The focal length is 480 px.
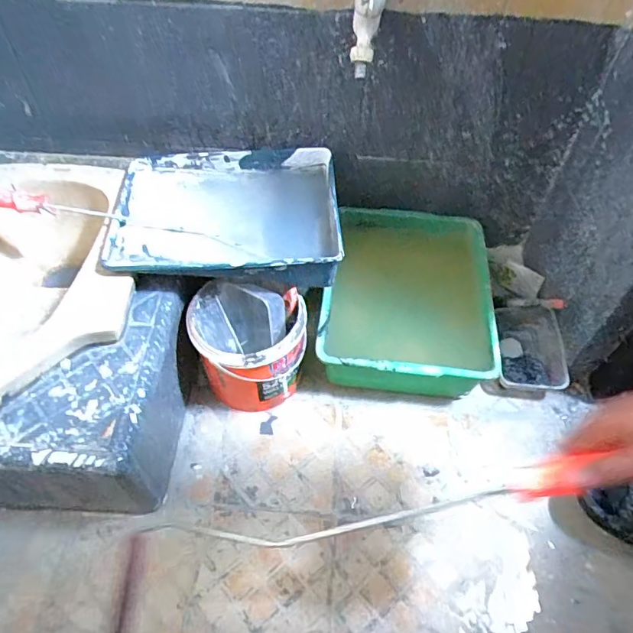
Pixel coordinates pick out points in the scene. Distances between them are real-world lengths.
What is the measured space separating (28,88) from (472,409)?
100.4 centimetres

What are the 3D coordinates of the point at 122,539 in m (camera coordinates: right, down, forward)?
(-0.296, 0.340, 0.731)

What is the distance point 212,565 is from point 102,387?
1.015ft

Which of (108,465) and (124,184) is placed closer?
(108,465)

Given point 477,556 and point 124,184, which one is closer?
point 477,556

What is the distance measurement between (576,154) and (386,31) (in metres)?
0.43

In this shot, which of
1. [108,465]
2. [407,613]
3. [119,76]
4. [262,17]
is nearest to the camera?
[108,465]

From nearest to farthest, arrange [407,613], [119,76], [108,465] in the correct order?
1. [108,465]
2. [407,613]
3. [119,76]

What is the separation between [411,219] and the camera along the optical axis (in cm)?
100.8

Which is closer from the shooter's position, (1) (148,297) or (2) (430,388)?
(1) (148,297)

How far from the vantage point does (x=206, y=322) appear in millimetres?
771

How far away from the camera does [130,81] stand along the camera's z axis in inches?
33.51

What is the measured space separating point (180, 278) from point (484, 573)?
0.65 meters

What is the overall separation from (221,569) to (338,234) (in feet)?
1.75

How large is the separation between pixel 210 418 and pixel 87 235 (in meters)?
0.44

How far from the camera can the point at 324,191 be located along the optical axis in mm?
857

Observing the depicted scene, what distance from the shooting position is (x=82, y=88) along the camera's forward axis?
34.27 inches

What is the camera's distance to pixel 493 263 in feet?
3.43

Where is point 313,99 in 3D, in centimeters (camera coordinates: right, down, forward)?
(-0.5, -39.4, 86.7)

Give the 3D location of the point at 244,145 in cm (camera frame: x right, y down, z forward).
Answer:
(-14.2, -33.7, 94.4)

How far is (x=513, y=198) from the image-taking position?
39.07 inches

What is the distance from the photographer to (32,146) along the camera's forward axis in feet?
3.23

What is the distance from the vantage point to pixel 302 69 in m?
0.82
